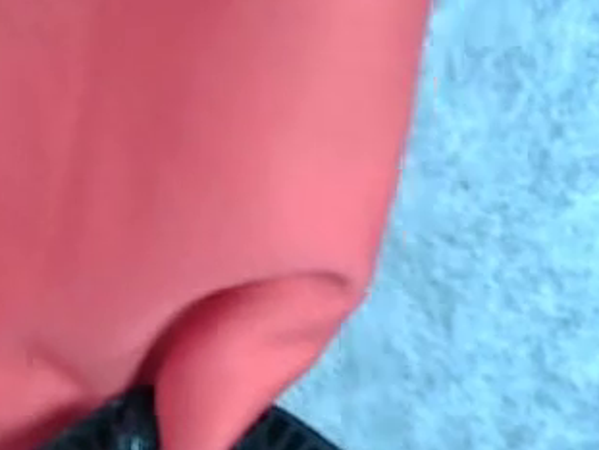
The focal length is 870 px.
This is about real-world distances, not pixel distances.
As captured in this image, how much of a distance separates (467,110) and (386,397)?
47mm

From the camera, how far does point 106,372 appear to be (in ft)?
0.419

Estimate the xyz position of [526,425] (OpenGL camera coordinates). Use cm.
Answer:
(3.7, -3.3, -14.4)

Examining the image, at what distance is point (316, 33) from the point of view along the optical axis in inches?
4.52

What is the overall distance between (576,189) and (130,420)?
0.249ft

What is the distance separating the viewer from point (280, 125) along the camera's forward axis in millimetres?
117

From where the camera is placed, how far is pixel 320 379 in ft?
0.458

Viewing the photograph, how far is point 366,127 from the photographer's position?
119mm

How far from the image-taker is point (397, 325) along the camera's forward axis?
0.139m

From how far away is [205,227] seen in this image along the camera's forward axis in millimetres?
121

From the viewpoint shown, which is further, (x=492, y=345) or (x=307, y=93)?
(x=492, y=345)

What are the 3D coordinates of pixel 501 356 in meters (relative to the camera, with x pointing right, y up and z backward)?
(0.032, -0.021, -0.141)

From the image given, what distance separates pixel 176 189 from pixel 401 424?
0.054m

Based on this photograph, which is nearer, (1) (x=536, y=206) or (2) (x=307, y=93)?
(2) (x=307, y=93)

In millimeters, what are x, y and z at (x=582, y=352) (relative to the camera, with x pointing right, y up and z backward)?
(45, -21, -142)

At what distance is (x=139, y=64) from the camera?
12.1 centimetres

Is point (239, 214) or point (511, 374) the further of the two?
point (511, 374)

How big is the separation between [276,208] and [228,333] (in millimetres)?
19

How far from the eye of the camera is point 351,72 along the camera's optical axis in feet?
0.382

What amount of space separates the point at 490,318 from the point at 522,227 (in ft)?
0.050

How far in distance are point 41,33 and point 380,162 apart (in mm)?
51
